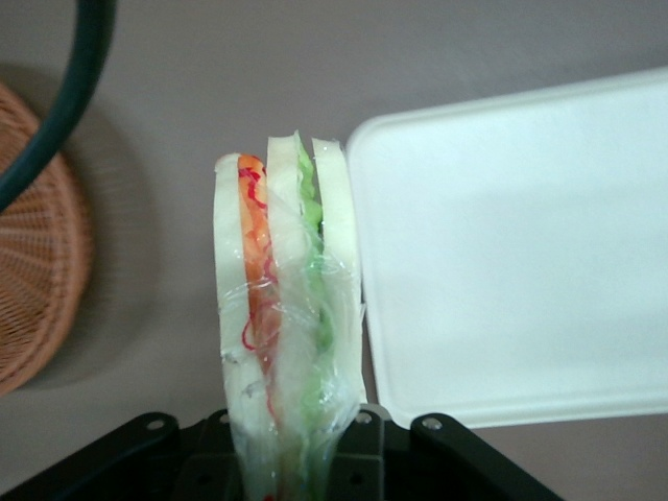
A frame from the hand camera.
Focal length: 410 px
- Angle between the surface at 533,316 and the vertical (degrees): 90 deg
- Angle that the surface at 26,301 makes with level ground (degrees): 2 deg
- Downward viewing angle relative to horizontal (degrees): 81 deg
